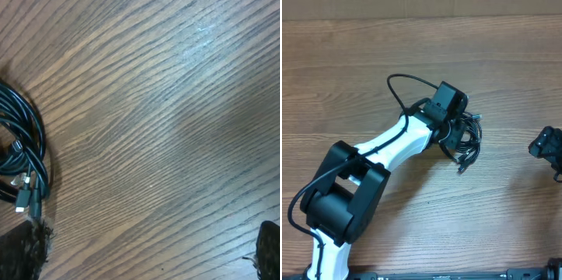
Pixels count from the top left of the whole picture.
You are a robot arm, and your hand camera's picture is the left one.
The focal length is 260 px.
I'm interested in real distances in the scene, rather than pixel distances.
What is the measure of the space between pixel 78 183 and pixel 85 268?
101 millimetres

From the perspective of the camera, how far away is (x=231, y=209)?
0.735 feet

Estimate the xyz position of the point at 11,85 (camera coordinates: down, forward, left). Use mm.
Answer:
(-54, 264, 126)

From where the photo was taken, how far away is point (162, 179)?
0.778ft

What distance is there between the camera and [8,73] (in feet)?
0.86

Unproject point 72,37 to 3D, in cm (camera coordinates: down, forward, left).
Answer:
(-8.9, 23.1, 5.8)

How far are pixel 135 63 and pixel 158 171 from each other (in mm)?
97

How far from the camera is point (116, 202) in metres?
0.26

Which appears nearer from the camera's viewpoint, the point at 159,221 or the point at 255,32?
the point at 255,32

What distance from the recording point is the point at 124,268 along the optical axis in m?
0.28

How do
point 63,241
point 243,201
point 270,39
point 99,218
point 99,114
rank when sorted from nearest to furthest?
point 270,39 < point 243,201 < point 99,114 < point 99,218 < point 63,241

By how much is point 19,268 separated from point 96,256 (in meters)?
0.23

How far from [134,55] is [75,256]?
223mm

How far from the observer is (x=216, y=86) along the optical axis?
20.3 centimetres

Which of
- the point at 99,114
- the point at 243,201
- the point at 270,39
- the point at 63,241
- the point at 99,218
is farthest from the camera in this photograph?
the point at 63,241

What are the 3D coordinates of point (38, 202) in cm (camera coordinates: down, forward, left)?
(6.3, 27.1, 10.2)

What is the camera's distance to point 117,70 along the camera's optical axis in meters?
0.23

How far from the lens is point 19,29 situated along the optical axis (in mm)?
246

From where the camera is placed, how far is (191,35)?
199 mm

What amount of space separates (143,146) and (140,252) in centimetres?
11.2

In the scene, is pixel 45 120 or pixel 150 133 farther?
pixel 45 120

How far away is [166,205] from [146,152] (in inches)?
2.09
